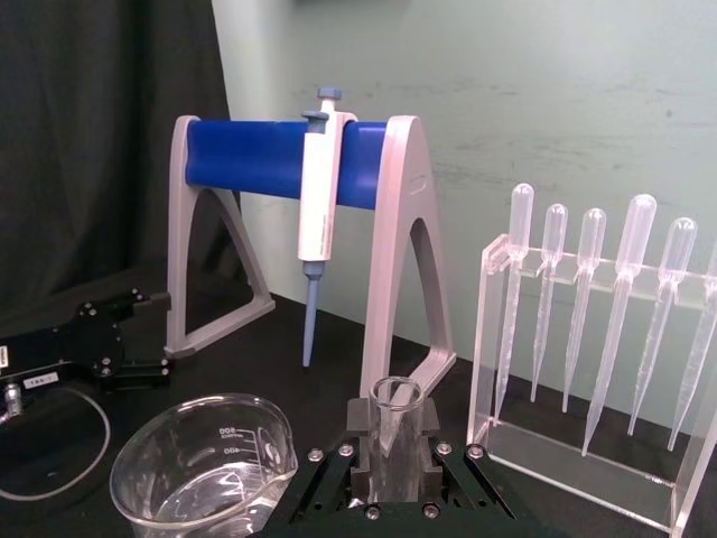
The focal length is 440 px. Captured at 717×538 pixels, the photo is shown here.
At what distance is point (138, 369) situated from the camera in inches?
14.12

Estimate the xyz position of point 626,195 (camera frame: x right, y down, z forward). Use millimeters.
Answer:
(379, -105, 618)

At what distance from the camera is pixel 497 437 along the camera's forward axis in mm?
389

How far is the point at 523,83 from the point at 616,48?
0.400 ft

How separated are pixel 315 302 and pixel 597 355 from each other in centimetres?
58.6

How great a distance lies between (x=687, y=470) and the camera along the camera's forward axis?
0.302 meters

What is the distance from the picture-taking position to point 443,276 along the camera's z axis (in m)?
0.444

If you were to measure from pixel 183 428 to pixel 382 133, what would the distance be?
0.256m

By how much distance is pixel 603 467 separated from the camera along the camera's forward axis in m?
0.355

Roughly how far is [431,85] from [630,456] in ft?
1.968

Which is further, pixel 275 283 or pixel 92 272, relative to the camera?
pixel 275 283

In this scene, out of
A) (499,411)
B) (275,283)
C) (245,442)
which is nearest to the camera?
(245,442)

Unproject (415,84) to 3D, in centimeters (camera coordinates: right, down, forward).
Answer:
(9.7, -31.6, 75.0)

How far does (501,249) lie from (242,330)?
0.410m

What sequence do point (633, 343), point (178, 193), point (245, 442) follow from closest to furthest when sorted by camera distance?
point (245, 442), point (178, 193), point (633, 343)

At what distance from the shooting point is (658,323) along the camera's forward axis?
0.274m

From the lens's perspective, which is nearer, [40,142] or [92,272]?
[40,142]

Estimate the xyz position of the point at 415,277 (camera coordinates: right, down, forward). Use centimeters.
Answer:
(11.9, 1.6, 92.2)

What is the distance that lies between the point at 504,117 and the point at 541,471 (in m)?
0.520

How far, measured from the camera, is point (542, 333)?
32.8 centimetres

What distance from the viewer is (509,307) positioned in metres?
0.330

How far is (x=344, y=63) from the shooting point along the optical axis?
821mm

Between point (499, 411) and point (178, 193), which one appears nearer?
point (499, 411)
